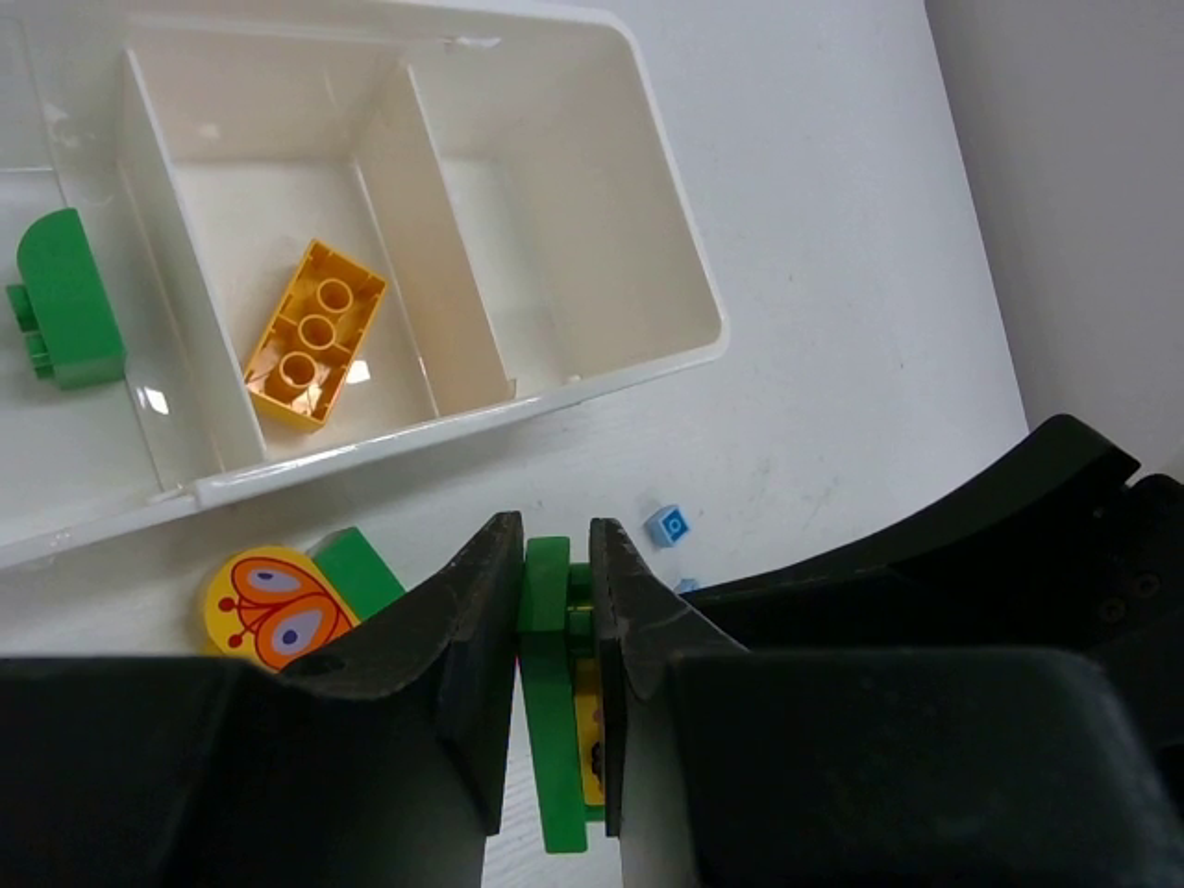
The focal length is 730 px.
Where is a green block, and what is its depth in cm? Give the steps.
Location: (363, 565)
Endpoints: (336, 588), (378, 555)
Apparent size = √((378 − 336)² + (588 − 555)²) = 53 px
True size ≈ 1.8 cm
Depth = focal length × true size ÷ apparent size = 730 × 1.8 ÷ 53 = 24.8 cm
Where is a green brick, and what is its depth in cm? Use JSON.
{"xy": [550, 740], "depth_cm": 12.5}
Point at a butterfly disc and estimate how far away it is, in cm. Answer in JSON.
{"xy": [269, 607], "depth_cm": 23.3}
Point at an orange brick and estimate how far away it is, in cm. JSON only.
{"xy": [315, 333], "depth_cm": 26.5}
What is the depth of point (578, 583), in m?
0.13
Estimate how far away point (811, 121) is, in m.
0.51
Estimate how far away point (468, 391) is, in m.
0.28
